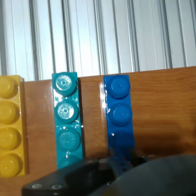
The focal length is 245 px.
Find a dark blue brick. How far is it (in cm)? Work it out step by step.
Position in the image: (118, 117)
Edge pixels: (106, 118), (132, 117)
Apparent span = sqrt((132 - 106)**2 + (118 - 117)**2) = 26 px
Physical span ~ 3.1 cm
Depth = focal length * physical span / apparent span = 245 * 3.1 / 26 = 29.2 cm
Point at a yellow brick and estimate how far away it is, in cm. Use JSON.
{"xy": [7, 128], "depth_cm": 29.6}
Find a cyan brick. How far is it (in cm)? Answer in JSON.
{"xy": [67, 120], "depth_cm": 27.6}
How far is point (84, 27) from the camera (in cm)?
34.3
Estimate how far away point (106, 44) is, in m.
0.34
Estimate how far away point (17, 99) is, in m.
0.31
